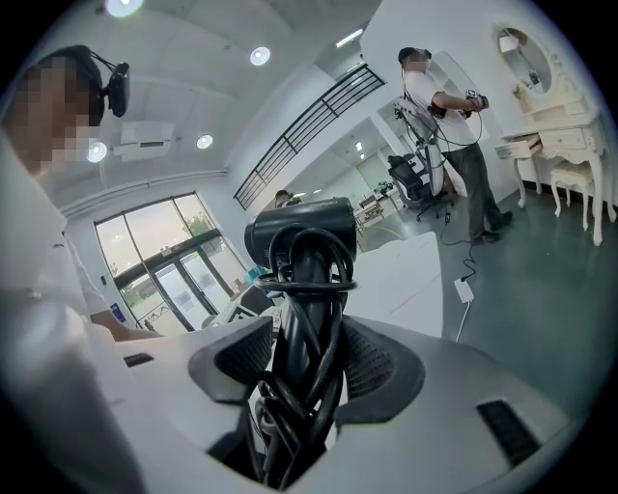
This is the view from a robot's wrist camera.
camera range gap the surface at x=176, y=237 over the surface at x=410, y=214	0.98 m
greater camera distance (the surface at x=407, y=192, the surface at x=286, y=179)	The surface at x=286, y=179
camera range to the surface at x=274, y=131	3.91 m
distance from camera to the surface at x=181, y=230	3.78 m
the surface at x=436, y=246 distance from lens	0.37 m
